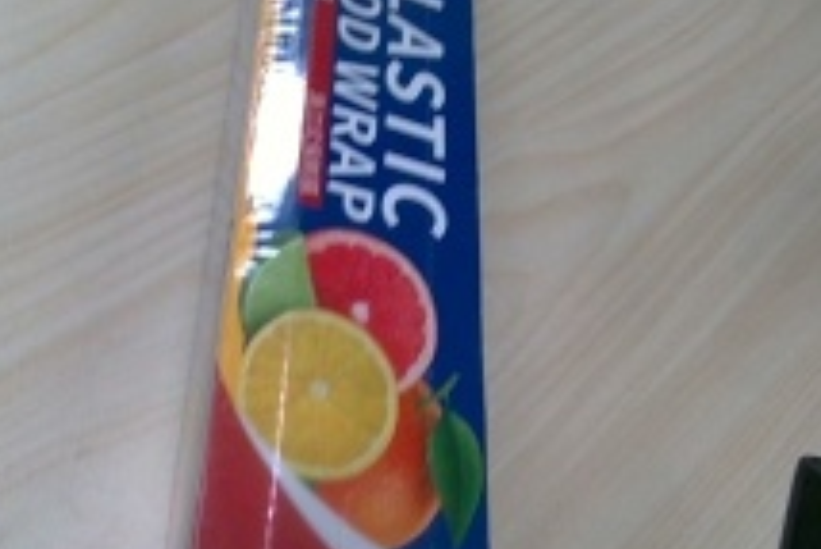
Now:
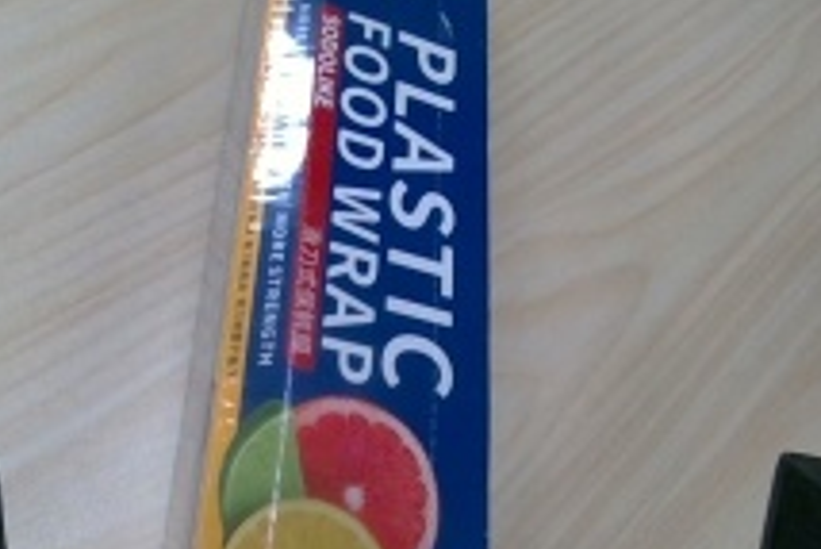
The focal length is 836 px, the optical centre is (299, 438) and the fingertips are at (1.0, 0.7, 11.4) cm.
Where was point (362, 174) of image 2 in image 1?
[361, 54]
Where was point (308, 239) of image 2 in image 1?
[314, 102]
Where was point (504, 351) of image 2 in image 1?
[495, 253]
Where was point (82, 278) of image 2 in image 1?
[106, 180]
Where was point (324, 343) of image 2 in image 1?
[330, 186]
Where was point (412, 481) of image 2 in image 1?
[412, 303]
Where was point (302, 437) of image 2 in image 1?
[313, 260]
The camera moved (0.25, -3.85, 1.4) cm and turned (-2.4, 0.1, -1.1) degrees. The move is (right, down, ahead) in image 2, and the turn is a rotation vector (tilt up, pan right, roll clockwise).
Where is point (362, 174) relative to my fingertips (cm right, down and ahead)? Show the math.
Match in image 1: (361, 54)
Lens distortion: small
Without the rotation = (361, 54) rotated by (2.4, -0.1, 1.1) degrees = (369, 12)
Parallax in y = 12 - 174 = -162 px
Pixels from centre = 12 - 438 = -426 px
Depth = (focal length × move down - pixels from centre × move ahead) / parallax = (836 × (-3.85) - (-426) × 1.4) / (-162) = (-3218.6 - (-596.4)) / (-162) = -2622.2 / (-162) = 16.2 cm
Right of the camera = (x - centre x) × depth / focal length = (362 - 299) × 16.2 / 836 = 1.2 cm
Down from the camera = (y - centre y) × depth / focal length = (174 - 438) × 16.2 / 836 = -5.1 cm
From the fingertips = (right, down, depth) - fingertips = (1.2, -5.1, 16.2) - (1.0, 0.7, 11.4) = (0.2, -5.8, 4.8) cm
Would the fingertips close on that exact spot? no
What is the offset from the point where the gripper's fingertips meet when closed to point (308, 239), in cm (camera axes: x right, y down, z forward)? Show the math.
Match in image 1: (314, 102)
Lens distortion: small
Without the rotation = (314, 102) rotated by (2.4, -0.1, 1.1) degrees = (320, 61)
Parallax in y = 61 - 239 = -178 px
Pixels from centre = 61 - 438 = -377 px
Depth = (focal length × move down - pixels from centre × move ahead) / parallax = (836 × (-3.85) - (-377) × 1.4) / (-178) = (-3218.6 - (-527.8)) / (-178) = -2690.8 / (-178) = 15.1 cm
Right of the camera = (x - centre x) × depth / focal length = (308 - 299) × 15.1 / 836 = 0.2 cm
Down from the camera = (y - centre y) × depth / focal length = (239 - 438) × 15.1 / 836 = -3.6 cm
From the fingertips = (right, down, depth) - fingertips = (0.2, -3.6, 15.1) - (1.0, 0.7, 11.4) = (-0.8, -4.3, 3.7) cm
Would the fingertips close on that exact spot? no
